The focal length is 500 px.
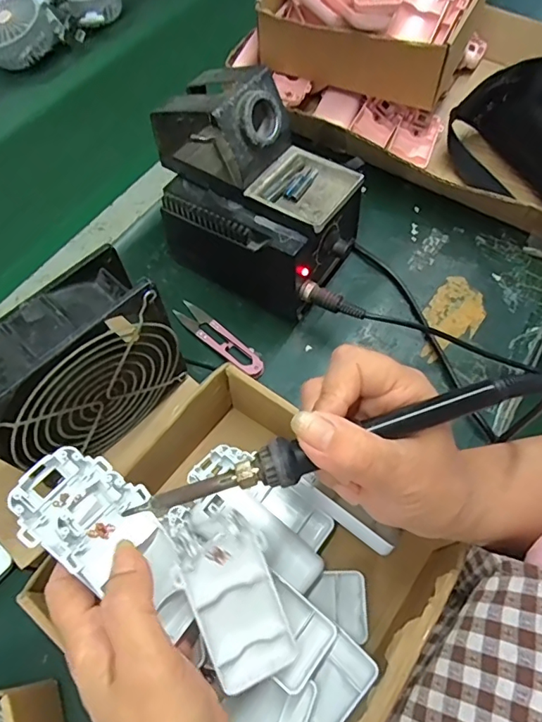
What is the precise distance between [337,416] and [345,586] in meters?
0.187

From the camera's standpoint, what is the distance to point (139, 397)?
0.329 metres

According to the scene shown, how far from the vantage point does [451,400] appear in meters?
0.232

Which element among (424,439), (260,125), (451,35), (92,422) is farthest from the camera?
(451,35)

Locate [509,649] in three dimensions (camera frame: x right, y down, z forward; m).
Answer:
(0.115, 0.139, 0.238)

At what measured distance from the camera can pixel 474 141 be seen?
566 millimetres

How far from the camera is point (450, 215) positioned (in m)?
0.526

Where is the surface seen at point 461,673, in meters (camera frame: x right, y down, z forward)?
(0.095, 0.157, 0.248)

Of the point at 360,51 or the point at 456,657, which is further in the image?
the point at 360,51

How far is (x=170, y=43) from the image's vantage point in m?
1.006

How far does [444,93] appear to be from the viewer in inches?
23.95

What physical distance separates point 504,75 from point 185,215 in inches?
13.92

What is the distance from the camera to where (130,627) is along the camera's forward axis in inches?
8.19

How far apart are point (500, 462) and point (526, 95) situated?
1.295 feet

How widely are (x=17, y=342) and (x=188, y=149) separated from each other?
10.79 inches

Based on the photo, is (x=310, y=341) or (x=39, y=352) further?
(x=310, y=341)

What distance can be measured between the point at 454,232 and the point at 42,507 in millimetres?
451

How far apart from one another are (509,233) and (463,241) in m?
0.051

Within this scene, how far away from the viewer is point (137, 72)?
98.3 centimetres

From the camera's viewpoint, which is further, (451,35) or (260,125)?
(451,35)

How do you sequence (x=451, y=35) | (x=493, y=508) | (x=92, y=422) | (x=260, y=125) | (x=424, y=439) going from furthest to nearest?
(x=451, y=35) → (x=260, y=125) → (x=92, y=422) → (x=493, y=508) → (x=424, y=439)

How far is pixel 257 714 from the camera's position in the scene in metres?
0.293

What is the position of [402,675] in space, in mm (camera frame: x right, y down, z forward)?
(72, 172, 271)
